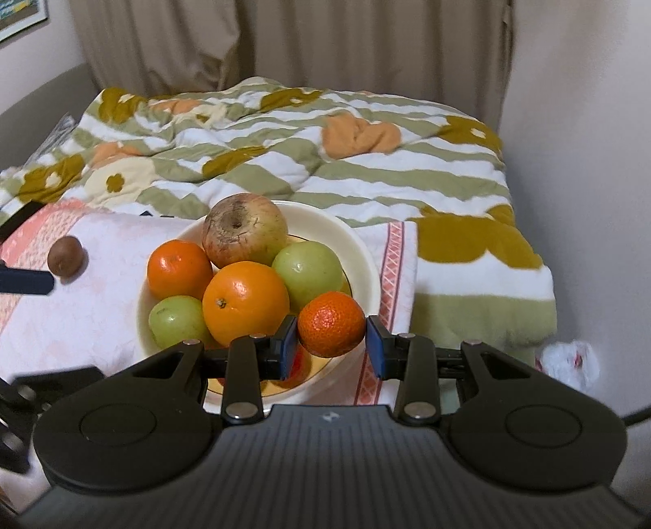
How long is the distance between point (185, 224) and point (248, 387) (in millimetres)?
324

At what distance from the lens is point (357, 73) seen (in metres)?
1.154

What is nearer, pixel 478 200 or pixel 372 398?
pixel 372 398

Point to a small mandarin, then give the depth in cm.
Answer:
[332, 324], 12.7 cm

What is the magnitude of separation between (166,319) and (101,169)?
88.1cm

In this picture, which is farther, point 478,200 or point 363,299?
point 478,200

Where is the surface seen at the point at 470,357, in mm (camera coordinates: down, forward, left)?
(32, 80, -42)

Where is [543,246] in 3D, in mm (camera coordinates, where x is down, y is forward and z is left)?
(-15, 677, -582)

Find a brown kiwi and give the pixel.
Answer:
[65, 254]

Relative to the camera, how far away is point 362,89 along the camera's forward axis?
3.944 ft

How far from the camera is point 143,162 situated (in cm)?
73.2

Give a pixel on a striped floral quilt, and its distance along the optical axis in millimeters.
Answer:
(326, 143), 740 millimeters

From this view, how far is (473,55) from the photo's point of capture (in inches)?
37.41

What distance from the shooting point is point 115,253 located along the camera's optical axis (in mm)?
299

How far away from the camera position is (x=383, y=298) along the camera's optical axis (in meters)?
0.248

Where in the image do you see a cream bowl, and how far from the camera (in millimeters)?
(362, 248), 244 millimeters

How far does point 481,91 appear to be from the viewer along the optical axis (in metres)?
1.049

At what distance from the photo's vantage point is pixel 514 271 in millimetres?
359

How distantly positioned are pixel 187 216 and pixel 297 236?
1.255 feet

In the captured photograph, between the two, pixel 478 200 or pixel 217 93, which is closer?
pixel 478 200

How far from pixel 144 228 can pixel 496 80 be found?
4.012 ft
